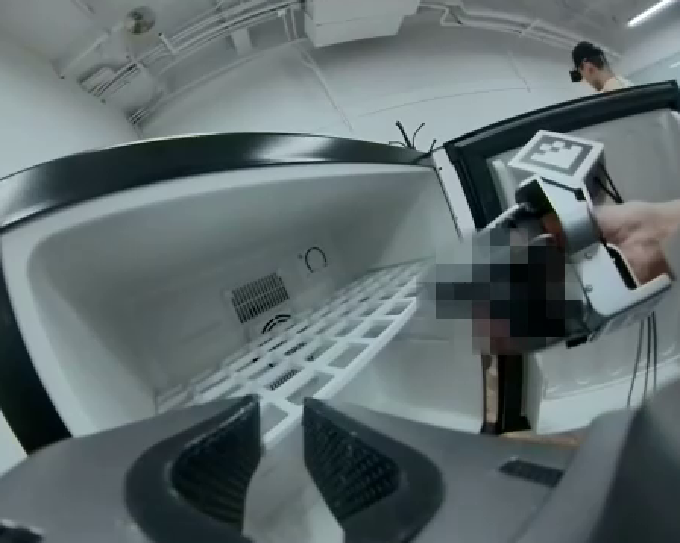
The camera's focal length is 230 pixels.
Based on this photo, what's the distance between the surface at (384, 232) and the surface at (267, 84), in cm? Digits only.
220.1
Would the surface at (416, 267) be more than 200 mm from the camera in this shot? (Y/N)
Y
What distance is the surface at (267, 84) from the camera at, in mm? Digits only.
1681
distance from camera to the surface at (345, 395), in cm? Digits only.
39.5
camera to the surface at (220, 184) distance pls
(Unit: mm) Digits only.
87
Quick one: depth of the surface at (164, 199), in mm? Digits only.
69
